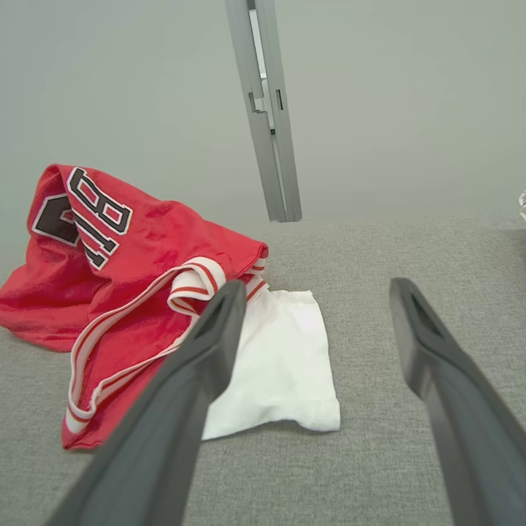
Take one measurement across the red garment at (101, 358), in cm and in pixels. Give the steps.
Real size ≈ 20.7 cm
Edges: (66, 447), (164, 201)
Apparent size = √((164 - 66)² + (447 - 201)²) = 265 px
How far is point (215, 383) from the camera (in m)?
0.08
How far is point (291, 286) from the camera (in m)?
0.33
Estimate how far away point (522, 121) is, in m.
0.65
